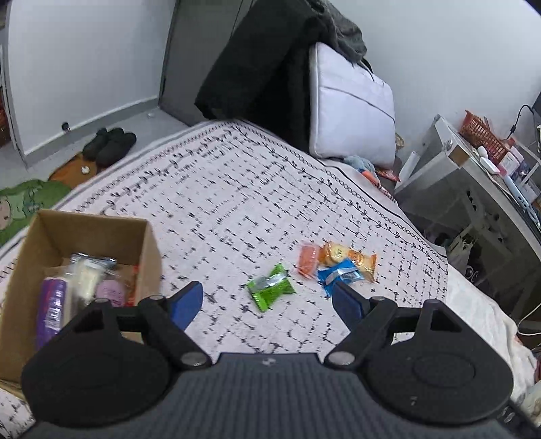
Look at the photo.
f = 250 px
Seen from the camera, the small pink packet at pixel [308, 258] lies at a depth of 363 millimetres.
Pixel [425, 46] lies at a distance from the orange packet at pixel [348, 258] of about 809 millimetres.
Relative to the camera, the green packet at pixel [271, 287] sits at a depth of 310 millimetres.
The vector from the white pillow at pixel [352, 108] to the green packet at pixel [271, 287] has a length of 464 millimetres.
